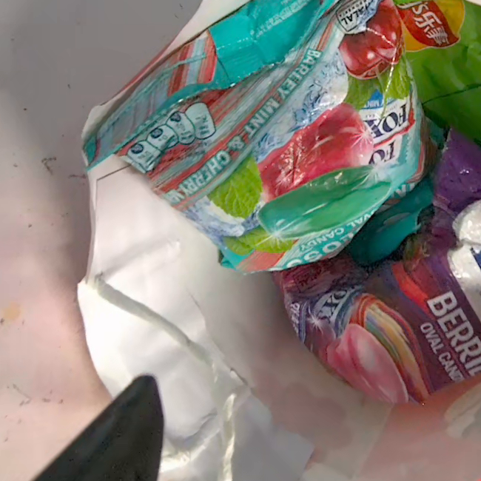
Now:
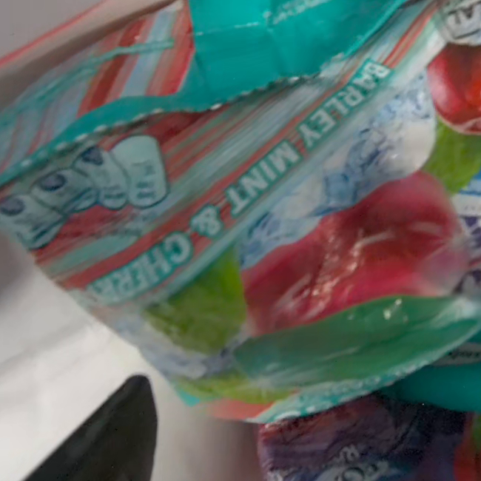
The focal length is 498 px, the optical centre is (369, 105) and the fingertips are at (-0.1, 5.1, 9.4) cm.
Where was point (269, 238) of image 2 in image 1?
[269, 146]
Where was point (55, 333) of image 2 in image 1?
[154, 244]
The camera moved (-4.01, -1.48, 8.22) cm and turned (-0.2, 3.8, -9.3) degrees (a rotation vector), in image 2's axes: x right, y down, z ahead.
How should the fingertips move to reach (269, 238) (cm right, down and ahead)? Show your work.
In image 1: (269, 146)
Lens distortion: small
Corrected for the turn = (269, 146) rotated by (0.2, -3.8, 9.3) degrees = (229, 125)
Disparity in y = 125 − 238 = -113 px
Pixels from centre = 125 − 105 = 20 px
Depth = (focal length × move down − pixels from centre × move ahead) / disparity = (498 × (-1.48) − 20 × 8.22) / (-113) = (-737.04 − 164.4) / (-113) = -901.44 / (-113) = 8.0 cm
Right of the camera = (x − centre x) × depth / focal length = (269 − 369) × 8.0 / 498 = -1.6 cm
Down from the camera = (y − centre y) × depth / focal length = (238 − 105) × 8.0 / 498 = 2.1 cm
From the fingertips = (right, down, depth) − fingertips = (-1.6, 2.1, 8.0) − (-0.1, 5.1, 9.4) = (-1.5, -3.0, -1.4) cm
Is that point where the fingertips would close? no
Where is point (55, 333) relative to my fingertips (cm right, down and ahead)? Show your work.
In image 1: (154, 244)
Lens distortion: small
Corrected for the turn = (154, 244) rotated by (0.2, -3.8, 9.3) degrees = (93, 206)
Disparity in y = 206 − 333 = -127 px
Pixels from centre = 206 − 105 = 101 px
Depth = (focal length × move down − pixels from centre × move ahead) / disparity = (498 × (-1.48) − 101 × 8.22) / (-127) = (-737.04 − 830.22) / (-127) = -1567.26 / (-127) = 12.3 cm
Right of the camera ≈ -7.7 cm
Down from the camera ≈ 5.2 cm
From the fingertips = (right, down, depth) − fingertips = (-7.7, 5.2, 12.3) − (-0.1, 5.1, 9.4) = (-7.6, 0.1, 2.9) cm
Is that point where the fingertips would close? no
